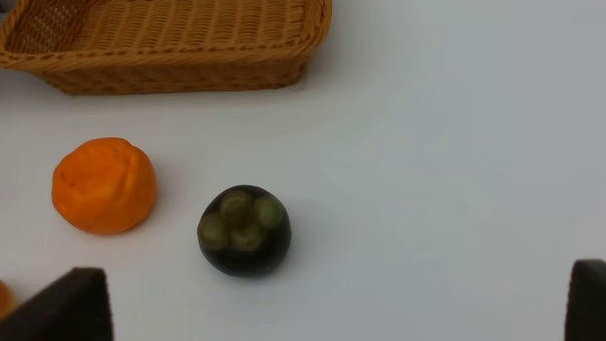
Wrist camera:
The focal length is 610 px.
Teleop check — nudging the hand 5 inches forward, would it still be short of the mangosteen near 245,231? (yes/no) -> yes
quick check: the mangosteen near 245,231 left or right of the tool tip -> left
